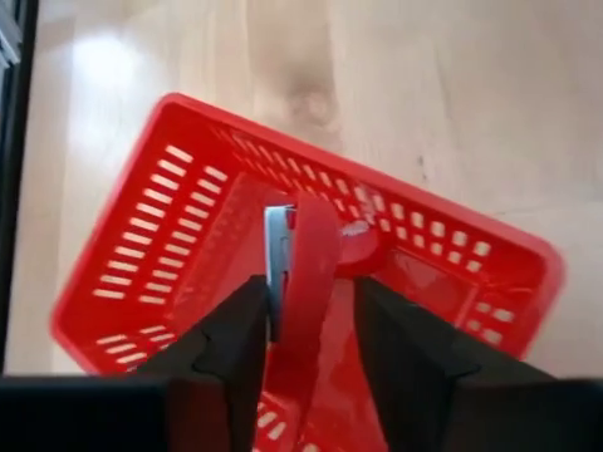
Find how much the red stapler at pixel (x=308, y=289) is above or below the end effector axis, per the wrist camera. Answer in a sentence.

I'd say 1.2cm up.

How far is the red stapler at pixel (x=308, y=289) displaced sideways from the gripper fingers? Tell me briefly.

Looks like 0.4cm left.

